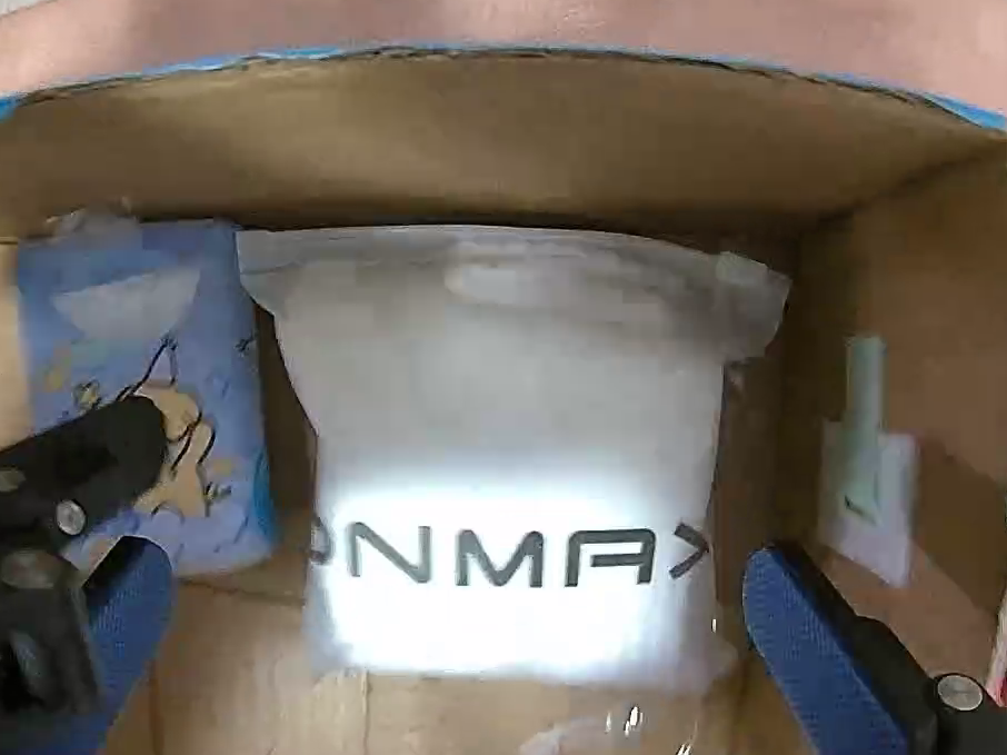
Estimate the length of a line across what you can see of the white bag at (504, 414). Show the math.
Physical span ≈ 9.9 cm
Edge pixels: (489, 675), (516, 229)
Span in pixels = sqrt((516 - 489)^2 + (675 - 229)^2) = 447 px
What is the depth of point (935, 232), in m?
0.10
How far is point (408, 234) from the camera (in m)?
0.15
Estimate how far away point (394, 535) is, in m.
0.13
